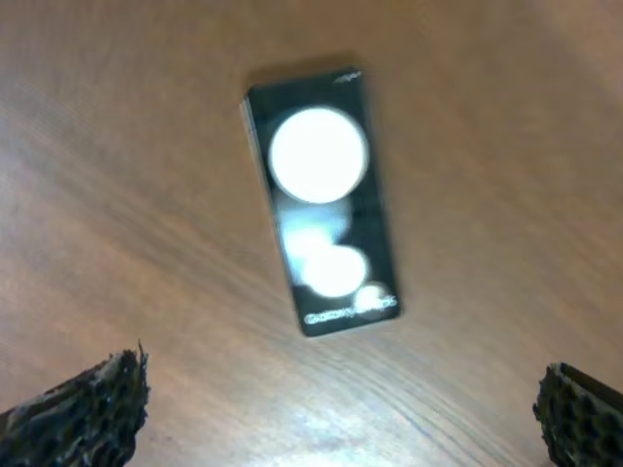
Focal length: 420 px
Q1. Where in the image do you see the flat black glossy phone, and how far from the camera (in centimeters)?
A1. (322, 206), 26.7 cm

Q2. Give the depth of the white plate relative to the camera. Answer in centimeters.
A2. not found

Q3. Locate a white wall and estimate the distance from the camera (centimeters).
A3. not in this picture

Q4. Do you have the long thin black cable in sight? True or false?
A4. false

